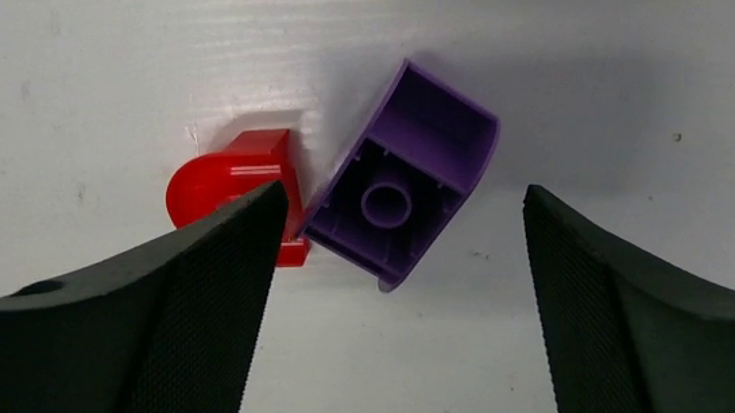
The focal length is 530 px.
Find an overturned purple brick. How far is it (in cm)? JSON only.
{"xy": [397, 193], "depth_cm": 14.1}
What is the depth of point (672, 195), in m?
0.175
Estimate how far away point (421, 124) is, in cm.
14.1
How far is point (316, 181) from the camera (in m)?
0.178
